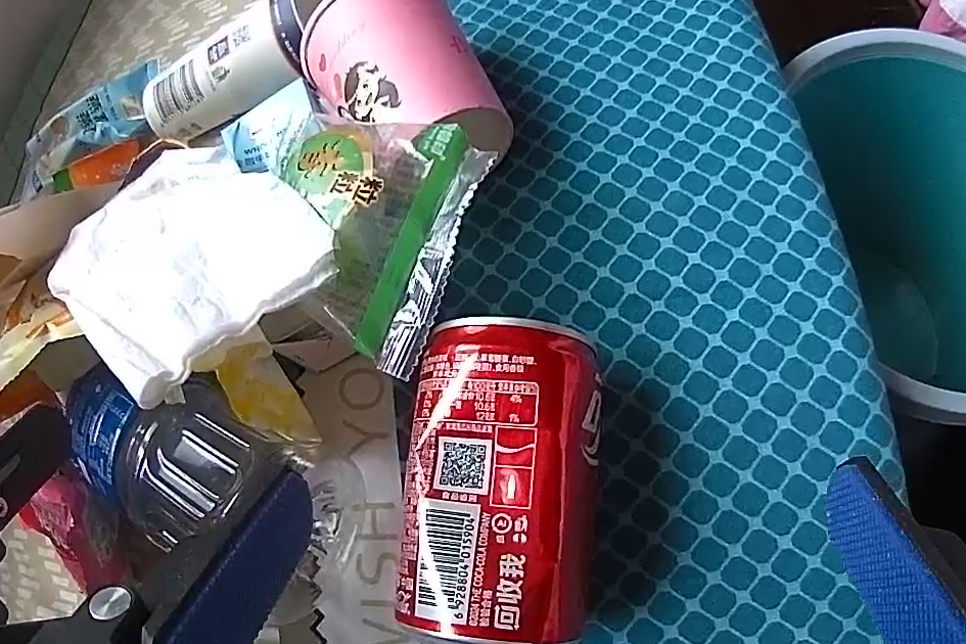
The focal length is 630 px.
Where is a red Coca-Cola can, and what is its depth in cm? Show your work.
Location: (507, 398)
Edge pixels: (405, 478), (595, 493)
Size in pixels = √((595 − 405)² + (493 − 478)²) = 191 px
Actual size ≈ 5.4 cm
Depth = focal length × actual size ÷ size in pixels = 630 × 5.4 ÷ 191 = 17.8 cm
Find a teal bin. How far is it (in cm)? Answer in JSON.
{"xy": [956, 176], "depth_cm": 39.5}
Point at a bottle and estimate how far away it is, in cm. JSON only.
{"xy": [178, 466], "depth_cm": 16.6}
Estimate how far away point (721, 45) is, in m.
0.269
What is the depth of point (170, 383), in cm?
15.0
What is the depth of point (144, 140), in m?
0.298
